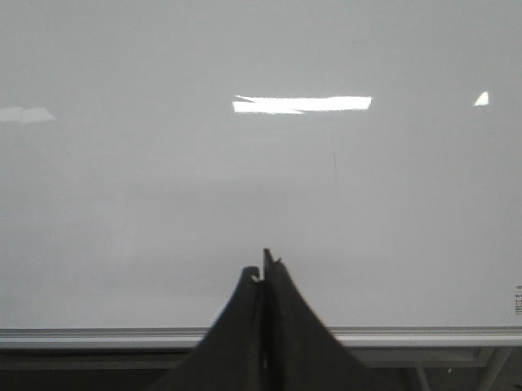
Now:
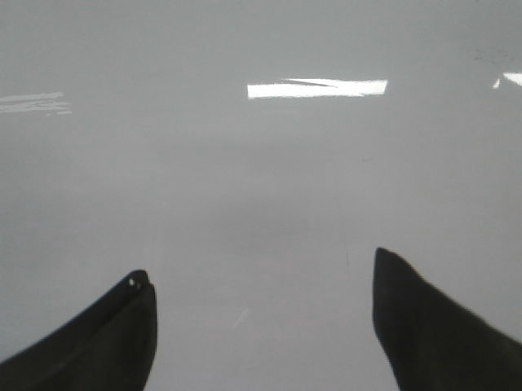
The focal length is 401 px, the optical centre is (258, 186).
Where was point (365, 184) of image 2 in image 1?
[354, 70]
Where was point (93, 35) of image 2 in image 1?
out of view
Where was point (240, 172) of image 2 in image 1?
[211, 56]
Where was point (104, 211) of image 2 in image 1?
[52, 103]
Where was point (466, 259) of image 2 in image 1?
[469, 159]
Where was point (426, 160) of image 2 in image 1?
[422, 42]
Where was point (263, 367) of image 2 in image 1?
hidden
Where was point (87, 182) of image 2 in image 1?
[32, 69]
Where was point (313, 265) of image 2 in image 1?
[295, 168]
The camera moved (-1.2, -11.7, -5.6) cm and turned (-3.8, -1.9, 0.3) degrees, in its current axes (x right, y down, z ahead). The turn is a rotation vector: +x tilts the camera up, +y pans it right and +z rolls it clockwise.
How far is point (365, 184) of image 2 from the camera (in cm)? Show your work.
In image 1: (354, 70)
Lens distortion: small
With the camera's turn undone = (354, 70) rotated by (3.8, 1.9, -0.3) degrees = (370, 39)
Parallax in y = 39 - 184 = -145 px
Pixels from centre = 39 - 186 = -147 px
Depth = (focal length × move down - pixels from centre × move ahead) / parallax = (401 × (-11.7) - (-147) × (-5.6)) / (-145) = (-4691.7 - 823.2) / (-145) = -5514.9 / (-145) = 38.0 cm
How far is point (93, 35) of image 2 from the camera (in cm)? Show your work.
In image 1: out of view, so can't triangulate
Depth by eye ≈ 37.1 cm
